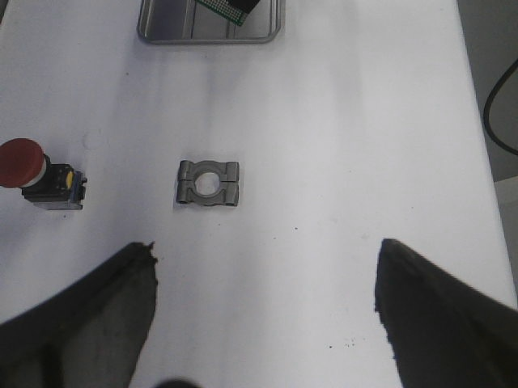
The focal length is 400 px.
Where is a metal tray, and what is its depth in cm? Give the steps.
Pixel: (167, 22)
Opposite edges: (138, 22), (282, 22)
Size in pixels = 282 - 138 = 144 px
Actual size ~ 14.9 cm
Distance = focal length * actual size / size in pixels = 400 * 14.9 / 144 = 41.4 cm
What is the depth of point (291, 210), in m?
0.339
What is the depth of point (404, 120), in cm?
36.2
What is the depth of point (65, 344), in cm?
7.0
